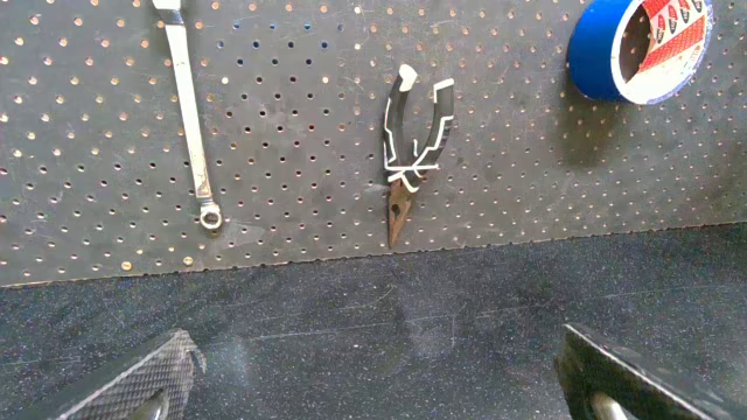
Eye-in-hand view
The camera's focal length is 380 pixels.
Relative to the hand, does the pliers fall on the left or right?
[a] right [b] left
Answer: [a] right
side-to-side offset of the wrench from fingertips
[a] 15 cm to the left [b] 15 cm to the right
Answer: [a] 15 cm to the left
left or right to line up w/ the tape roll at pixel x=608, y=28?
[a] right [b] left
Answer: [a] right
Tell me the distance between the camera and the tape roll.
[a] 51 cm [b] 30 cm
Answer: [b] 30 cm
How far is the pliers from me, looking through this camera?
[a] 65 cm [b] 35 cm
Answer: [b] 35 cm
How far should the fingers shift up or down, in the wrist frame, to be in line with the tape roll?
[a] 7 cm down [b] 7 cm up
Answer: [b] 7 cm up
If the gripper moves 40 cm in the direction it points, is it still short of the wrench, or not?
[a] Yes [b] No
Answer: [b] No
